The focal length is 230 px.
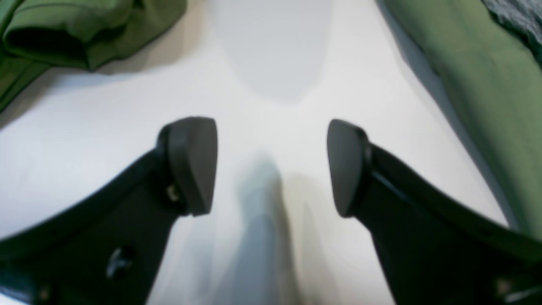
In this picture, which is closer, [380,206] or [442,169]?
[380,206]

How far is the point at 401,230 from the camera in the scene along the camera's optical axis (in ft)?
0.215

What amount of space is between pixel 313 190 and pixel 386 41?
0.483ft

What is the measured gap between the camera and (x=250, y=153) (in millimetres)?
160

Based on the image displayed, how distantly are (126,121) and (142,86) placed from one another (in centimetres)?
3.0

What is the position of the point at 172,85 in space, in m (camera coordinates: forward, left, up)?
(0.176, 0.076, 0.051)

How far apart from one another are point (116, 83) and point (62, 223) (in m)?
0.156

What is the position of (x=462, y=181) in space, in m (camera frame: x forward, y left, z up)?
(0.160, -0.132, -0.020)

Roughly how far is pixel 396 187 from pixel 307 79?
0.443ft

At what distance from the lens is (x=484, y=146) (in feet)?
0.542

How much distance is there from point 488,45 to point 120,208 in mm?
280

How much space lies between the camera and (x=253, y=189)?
152mm

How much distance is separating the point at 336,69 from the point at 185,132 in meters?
0.150

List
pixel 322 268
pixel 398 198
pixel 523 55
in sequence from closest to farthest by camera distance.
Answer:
pixel 398 198, pixel 322 268, pixel 523 55

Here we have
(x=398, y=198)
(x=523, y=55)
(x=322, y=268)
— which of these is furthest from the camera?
(x=523, y=55)

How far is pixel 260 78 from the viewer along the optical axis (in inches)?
7.14

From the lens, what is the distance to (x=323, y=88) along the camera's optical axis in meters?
0.180

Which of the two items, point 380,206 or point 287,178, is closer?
point 380,206

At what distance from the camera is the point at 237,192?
0.151 metres

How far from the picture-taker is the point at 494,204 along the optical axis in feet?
0.509

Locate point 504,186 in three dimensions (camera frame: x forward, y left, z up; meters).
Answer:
(0.158, -0.161, -0.023)

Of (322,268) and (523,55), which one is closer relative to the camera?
(322,268)

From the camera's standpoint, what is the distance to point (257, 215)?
147 mm
